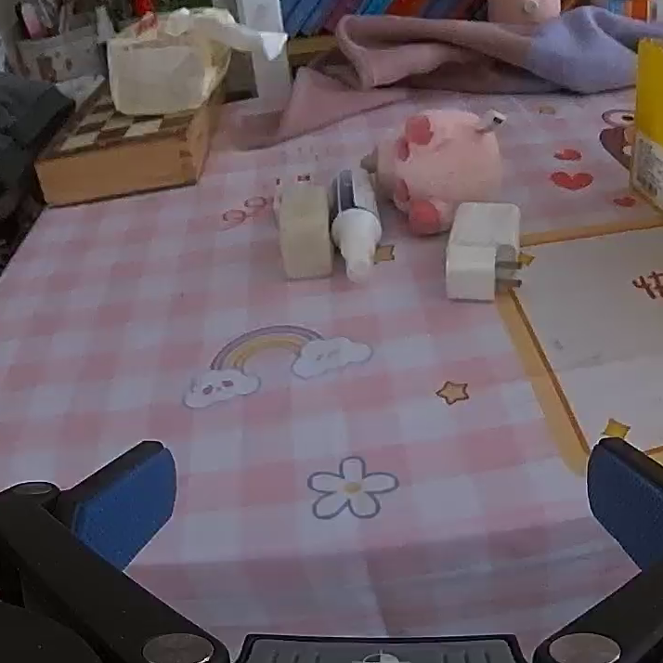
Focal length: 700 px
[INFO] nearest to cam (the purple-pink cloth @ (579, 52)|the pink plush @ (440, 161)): pink plush
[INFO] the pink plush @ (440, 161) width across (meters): 0.090
